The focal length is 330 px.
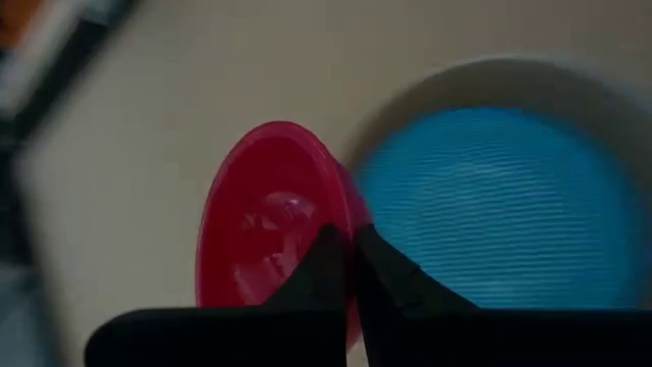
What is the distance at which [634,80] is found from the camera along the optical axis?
0.610 feet

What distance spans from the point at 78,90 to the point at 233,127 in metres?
0.32

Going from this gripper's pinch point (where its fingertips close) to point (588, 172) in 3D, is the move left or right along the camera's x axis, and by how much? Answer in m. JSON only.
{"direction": "right", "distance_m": 0.137}

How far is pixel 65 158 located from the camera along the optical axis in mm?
471

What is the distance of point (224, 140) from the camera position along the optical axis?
32.9 cm

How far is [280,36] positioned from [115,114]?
10.29 inches

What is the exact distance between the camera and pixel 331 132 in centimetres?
27.4

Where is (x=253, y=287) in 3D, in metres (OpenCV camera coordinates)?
(-0.036, 0.048, 0.156)

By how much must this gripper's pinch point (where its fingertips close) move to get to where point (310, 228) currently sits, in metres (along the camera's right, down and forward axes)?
(-0.018, -0.001, 0.031)

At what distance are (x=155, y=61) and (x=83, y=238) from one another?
9.85 inches

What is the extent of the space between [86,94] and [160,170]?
21.1 cm

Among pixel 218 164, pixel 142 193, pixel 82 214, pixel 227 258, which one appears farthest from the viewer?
pixel 82 214

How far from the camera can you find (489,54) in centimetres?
22.3

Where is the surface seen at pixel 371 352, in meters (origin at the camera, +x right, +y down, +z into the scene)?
(0.011, 0.042, 0.083)

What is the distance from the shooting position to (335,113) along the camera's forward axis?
0.27 meters

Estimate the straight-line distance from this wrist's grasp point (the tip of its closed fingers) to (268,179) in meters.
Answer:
0.06

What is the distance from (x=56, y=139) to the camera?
0.49m

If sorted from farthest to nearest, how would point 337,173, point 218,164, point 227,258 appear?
point 218,164 → point 227,258 → point 337,173

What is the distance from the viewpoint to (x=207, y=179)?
335 millimetres

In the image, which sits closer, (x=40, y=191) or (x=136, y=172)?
(x=136, y=172)

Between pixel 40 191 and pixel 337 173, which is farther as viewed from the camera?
pixel 40 191

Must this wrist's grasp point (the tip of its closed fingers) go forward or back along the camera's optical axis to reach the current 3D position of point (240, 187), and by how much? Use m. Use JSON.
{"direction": "forward", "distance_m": 0.048}

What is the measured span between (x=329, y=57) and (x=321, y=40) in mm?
20

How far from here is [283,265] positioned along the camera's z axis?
14.8 centimetres

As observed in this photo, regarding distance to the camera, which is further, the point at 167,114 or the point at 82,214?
the point at 82,214

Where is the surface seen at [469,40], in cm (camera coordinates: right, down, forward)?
(9.9, -10.3, 22.9)

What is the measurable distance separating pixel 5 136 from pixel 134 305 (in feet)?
1.32
